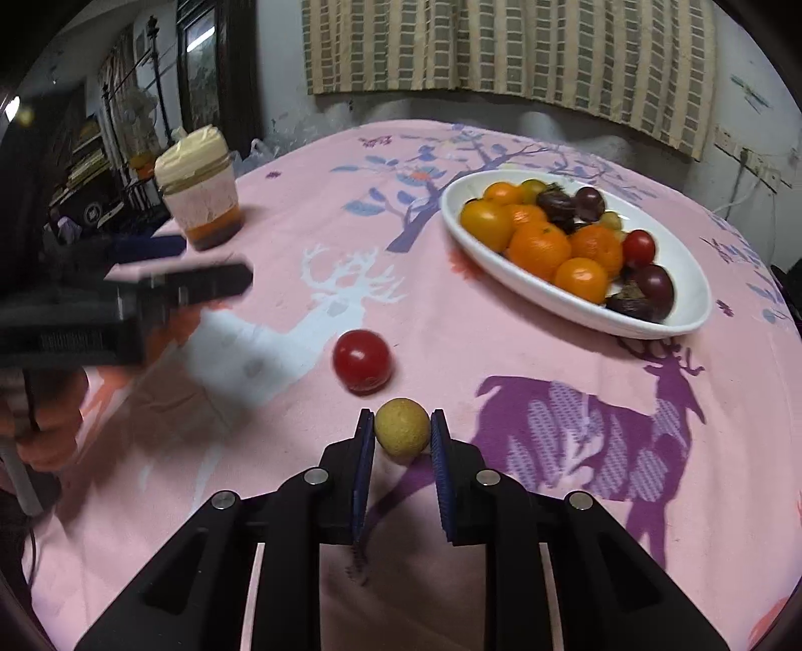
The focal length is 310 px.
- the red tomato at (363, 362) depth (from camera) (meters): 0.14
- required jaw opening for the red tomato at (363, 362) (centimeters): 3
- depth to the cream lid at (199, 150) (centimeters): 20
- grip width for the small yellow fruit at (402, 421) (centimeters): 2
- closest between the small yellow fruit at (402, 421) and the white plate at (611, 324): small yellow fruit
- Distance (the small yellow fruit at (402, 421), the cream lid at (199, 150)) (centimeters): 29
